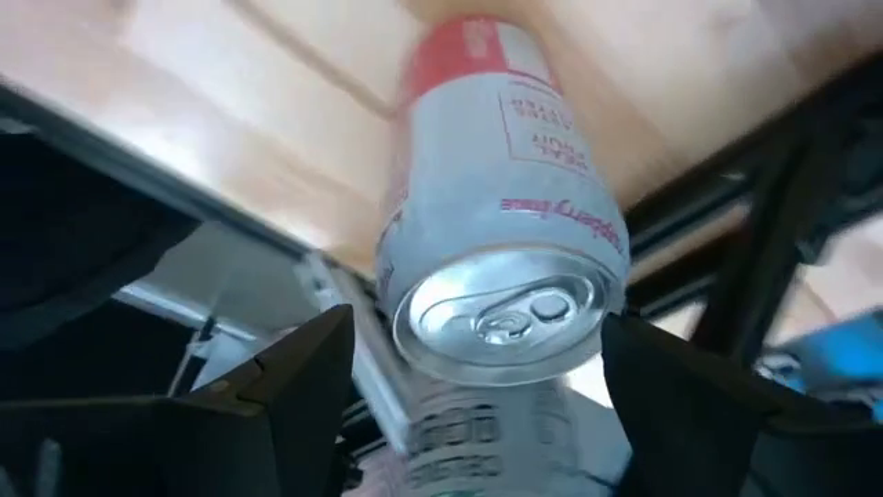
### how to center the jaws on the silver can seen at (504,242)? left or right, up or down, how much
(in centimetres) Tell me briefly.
The move is 0.1 centimetres to the right and 2.5 centimetres up.

